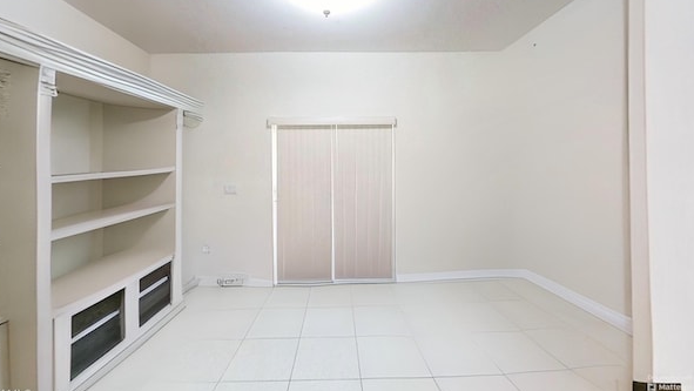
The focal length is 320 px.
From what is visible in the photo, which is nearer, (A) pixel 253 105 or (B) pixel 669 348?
(B) pixel 669 348

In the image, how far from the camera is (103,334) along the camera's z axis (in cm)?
216

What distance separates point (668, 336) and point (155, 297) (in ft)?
10.5

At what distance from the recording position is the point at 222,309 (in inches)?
123

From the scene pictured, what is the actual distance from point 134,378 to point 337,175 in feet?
8.46

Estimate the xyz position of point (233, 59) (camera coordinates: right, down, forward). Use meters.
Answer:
(-1.34, -1.59, 3.70)

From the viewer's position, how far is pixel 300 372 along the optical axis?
2126 mm

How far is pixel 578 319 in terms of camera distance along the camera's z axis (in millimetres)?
2807

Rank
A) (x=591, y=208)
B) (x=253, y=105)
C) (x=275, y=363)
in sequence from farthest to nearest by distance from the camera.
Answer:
(x=253, y=105) → (x=591, y=208) → (x=275, y=363)

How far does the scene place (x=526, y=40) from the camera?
3.49m

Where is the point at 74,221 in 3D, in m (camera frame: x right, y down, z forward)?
(-2.00, 0.19, 2.29)

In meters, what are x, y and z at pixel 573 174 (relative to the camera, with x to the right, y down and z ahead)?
(2.11, -0.20, 3.04)

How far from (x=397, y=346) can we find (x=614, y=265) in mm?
1899

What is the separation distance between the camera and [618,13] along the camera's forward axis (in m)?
2.48

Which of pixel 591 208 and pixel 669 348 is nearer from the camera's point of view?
pixel 669 348

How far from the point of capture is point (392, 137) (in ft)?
12.6

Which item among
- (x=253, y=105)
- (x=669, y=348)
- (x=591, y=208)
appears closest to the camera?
(x=669, y=348)

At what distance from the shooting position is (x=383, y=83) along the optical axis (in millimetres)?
3801

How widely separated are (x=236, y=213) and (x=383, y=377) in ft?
8.19

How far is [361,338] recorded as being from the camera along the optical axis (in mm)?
2572

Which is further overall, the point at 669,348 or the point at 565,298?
the point at 565,298

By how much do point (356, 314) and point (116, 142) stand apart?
2864mm

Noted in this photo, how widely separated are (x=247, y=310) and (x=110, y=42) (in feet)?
9.66
